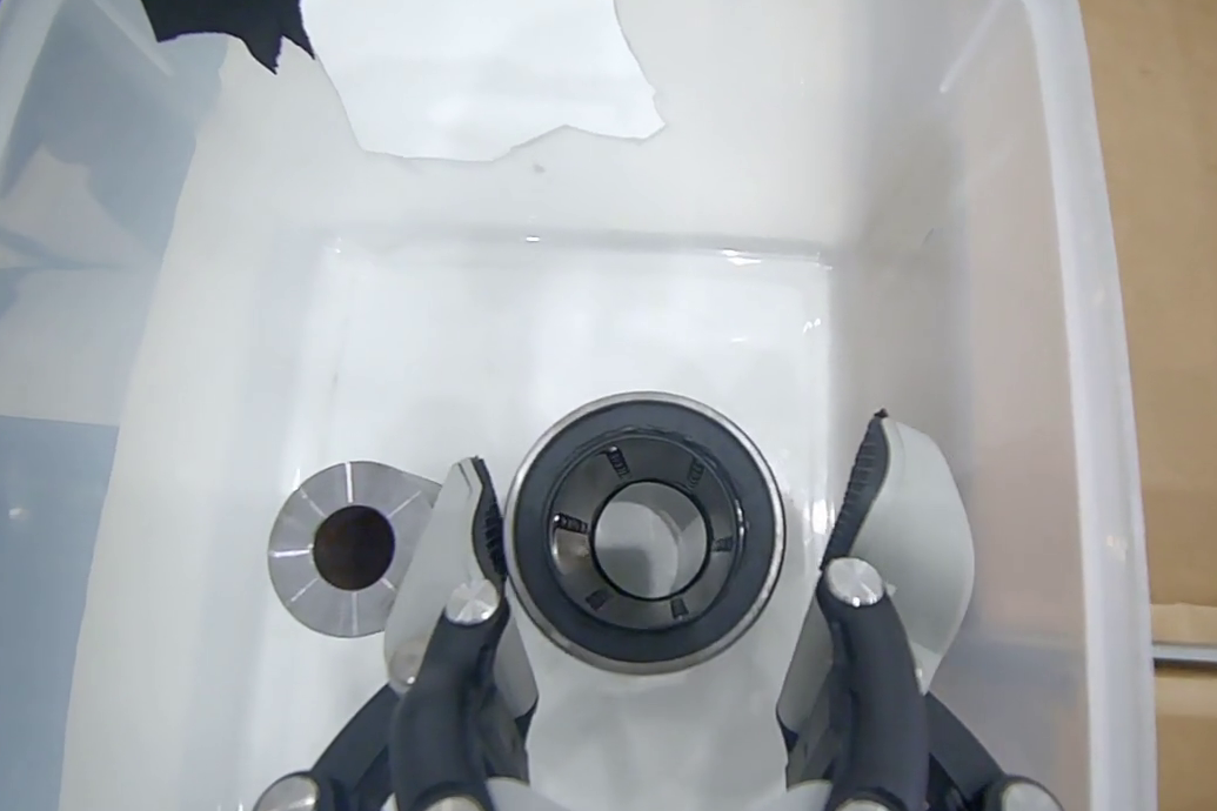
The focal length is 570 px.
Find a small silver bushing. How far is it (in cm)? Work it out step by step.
Pixel: (345, 550)
Endpoints: (307, 627), (376, 462)
Size in pixels = √((376 − 307)² + (627 − 462)²) = 179 px
Physical size ≈ 3.8 cm
Depth = focal length × physical size ÷ size in pixels = 570 × 3.8 ÷ 179 = 12.1 cm
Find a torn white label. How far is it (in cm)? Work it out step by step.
Pixel: (479, 58)
Endpoints: (315, 57), (634, 57)
Size in pixels = 634 − 315 = 319 px
Physical size ≈ 7.2 cm
Depth = focal length × physical size ÷ size in pixels = 570 × 7.2 ÷ 319 = 12.9 cm
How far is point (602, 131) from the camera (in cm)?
14.2
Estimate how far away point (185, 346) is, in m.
0.153
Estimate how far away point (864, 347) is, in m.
0.170
